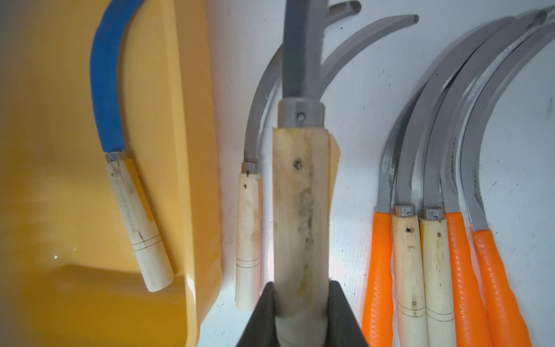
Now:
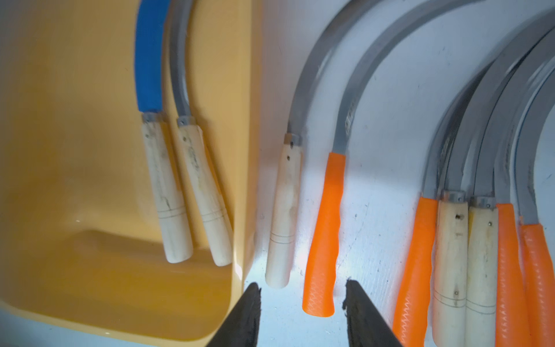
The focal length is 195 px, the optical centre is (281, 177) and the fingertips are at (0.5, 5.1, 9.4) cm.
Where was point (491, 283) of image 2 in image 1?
[446, 291]
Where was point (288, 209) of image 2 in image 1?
[249, 234]
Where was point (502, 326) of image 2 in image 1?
[464, 331]
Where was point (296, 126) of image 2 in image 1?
[251, 154]
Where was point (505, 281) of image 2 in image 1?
[462, 287]
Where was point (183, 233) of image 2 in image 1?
[160, 261]
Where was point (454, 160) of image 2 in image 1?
[401, 176]
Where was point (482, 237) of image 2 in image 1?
[433, 248]
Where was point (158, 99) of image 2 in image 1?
[120, 138]
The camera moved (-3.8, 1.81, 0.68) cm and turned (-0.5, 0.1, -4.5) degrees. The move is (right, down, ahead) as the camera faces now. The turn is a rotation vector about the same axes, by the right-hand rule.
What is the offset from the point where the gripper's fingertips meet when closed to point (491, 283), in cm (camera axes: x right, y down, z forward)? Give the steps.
In image 1: (446, 291)
Lens distortion: small
Without the rotation = (446, 291) rotated by (0.5, -0.1, 4.5) degrees = (435, 301)
Disparity in x = 435 − 491 = -56 px
Pixels from centre = 435 − 281 = 154 px
Depth = (focal length × move right − pixels from centre × move ahead) ÷ disparity = (195 × (-3.8) − 154 × 0.68) ÷ (-56) = (-741 − 104.72) ÷ (-56) = -845.72 ÷ (-56) = 15.1 cm
Right of the camera ≈ 16.3 cm
Down from the camera ≈ 7.7 cm
Offset = (right, down, depth) − fingertips = (16.3, 7.7, 15.1) − (0.5, 5.1, 9.4) = (15.8, 2.6, 5.7) cm
If I closed now, would that point be between the fingertips? no
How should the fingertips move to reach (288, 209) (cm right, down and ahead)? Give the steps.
In image 1: (249, 234)
Lens distortion: small
Without the rotation = (249, 234) rotated by (0.5, -0.1, 4.5) degrees = (244, 229)
Disparity in x = 244 − 288 = -44 px
Pixels from centre = 244 − 281 = -37 px
Depth = (focal length × move right − pixels from centre × move ahead) ÷ disparity = (195 × (-3.8) − (-37) × 0.68) ÷ (-44) = (-741 − (-25.16)) ÷ (-44) = -715.84 ÷ (-44) = 16.3 cm
Right of the camera ≈ 0.6 cm
Down from the camera ≈ 2.5 cm
Offset = (right, down, depth) − fingertips = (0.6, 2.5, 16.3) − (0.5, 5.1, 9.4) = (0.1, -2.6, 6.9) cm
If I closed now, would that point be between the fingertips? no
